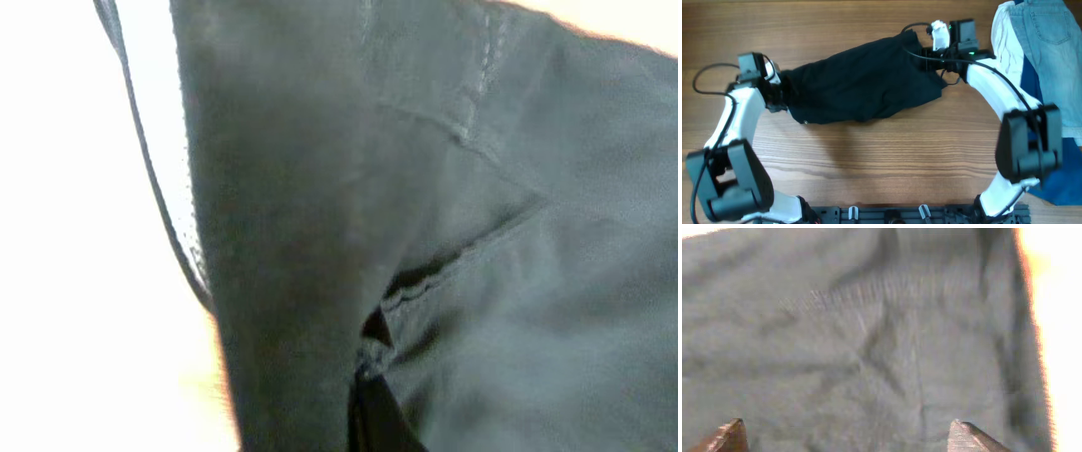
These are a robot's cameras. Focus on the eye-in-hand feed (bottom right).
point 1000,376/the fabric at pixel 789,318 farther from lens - The fabric at pixel 789,318
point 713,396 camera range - 24.0cm
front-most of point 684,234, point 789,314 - Point 789,314
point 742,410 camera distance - 23.0cm
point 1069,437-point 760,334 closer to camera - Point 1069,437
